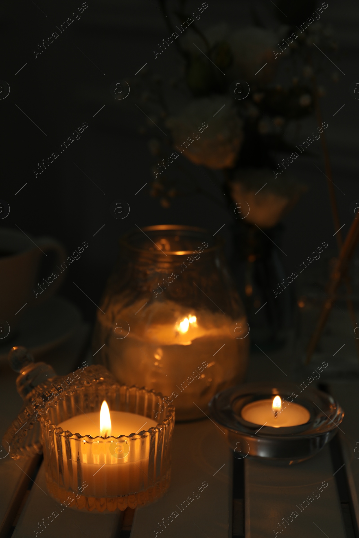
Planning a pinch grasp on the glass jar candle near [174, 317]: how wide is it? about 9.7 centimetres
How far away does the glass jar candle near [174, 317] sit from the point where this was shot? about 54.0 centimetres
What's the straight distance from the dark vase near [262, 283] over to the white flower near [211, 136]? about 13.2 centimetres
I'm curious how wide the ribbed glass candle holder near [108, 456] is. about 7.0 centimetres
Camera distance of the ribbed glass candle holder near [108, 456]? about 45.4 centimetres
will need to grip the white flower near [211, 136], how wide is it about 5.2 centimetres
What's the camera's distance to the dark vase? about 65.8 centimetres
